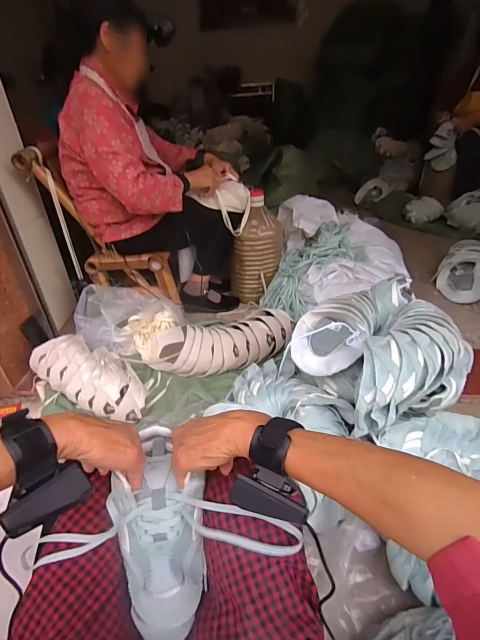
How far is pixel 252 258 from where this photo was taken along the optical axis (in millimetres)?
1388

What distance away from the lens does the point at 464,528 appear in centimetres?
21.8

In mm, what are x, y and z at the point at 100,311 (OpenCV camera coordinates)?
(-493, -25, 1238)

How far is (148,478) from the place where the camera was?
41.6cm

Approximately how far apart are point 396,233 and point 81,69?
6.256 feet

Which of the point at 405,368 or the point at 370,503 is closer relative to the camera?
the point at 370,503

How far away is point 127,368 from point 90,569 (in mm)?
697

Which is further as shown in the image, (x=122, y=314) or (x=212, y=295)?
(x=212, y=295)

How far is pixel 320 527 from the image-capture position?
718 millimetres

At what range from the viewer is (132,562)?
388 mm

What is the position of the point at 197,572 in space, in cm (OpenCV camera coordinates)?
(-5.1, 29.5, 39.5)

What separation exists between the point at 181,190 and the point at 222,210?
0.20 meters

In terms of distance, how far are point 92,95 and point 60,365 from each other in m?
0.73

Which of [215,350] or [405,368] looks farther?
[215,350]

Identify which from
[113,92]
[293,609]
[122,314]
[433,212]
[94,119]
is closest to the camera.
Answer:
[293,609]

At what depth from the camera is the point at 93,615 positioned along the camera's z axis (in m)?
0.35

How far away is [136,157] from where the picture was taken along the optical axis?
102.3 centimetres

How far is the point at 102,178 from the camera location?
40.47 inches

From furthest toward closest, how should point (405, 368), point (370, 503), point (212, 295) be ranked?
point (212, 295) → point (405, 368) → point (370, 503)

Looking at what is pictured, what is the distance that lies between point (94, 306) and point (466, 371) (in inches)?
44.69

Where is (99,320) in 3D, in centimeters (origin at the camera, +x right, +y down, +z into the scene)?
(-49.9, 0.6, 124.1)

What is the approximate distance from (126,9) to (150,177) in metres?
0.42

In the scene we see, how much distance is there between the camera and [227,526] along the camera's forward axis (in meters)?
0.40
